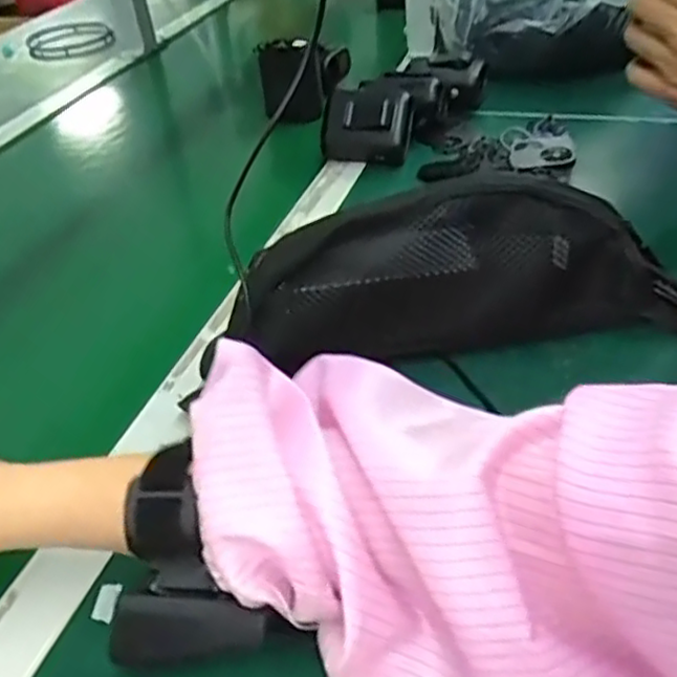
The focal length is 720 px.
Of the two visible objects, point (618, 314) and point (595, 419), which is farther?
point (618, 314)

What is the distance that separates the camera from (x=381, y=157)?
707mm

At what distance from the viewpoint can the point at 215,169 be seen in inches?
48.67

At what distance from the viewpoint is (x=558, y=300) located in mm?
469

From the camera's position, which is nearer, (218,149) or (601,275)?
(601,275)

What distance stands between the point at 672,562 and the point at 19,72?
46.53 inches

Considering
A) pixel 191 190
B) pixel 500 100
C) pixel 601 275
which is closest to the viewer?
pixel 601 275

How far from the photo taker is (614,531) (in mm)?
234

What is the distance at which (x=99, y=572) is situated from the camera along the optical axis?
0.37 m

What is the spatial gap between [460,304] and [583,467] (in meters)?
0.23

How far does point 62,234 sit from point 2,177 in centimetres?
11.5

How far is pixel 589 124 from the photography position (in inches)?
30.10

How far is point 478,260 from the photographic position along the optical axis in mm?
459

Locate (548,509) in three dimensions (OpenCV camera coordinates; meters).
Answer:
(0.074, 0.060, 0.253)

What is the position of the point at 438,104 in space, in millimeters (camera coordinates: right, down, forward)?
(103, -242, 744)

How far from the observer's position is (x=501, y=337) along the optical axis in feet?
1.56

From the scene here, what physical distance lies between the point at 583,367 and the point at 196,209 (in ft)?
2.84

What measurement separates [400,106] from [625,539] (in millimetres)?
538

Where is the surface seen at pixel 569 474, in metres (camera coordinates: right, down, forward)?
(0.080, 0.047, 0.250)

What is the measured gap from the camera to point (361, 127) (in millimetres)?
683

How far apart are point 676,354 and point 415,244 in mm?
188

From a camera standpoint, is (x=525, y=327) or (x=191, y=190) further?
(x=191, y=190)

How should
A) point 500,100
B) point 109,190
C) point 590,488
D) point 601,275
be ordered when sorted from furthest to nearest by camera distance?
point 109,190 → point 500,100 → point 601,275 → point 590,488
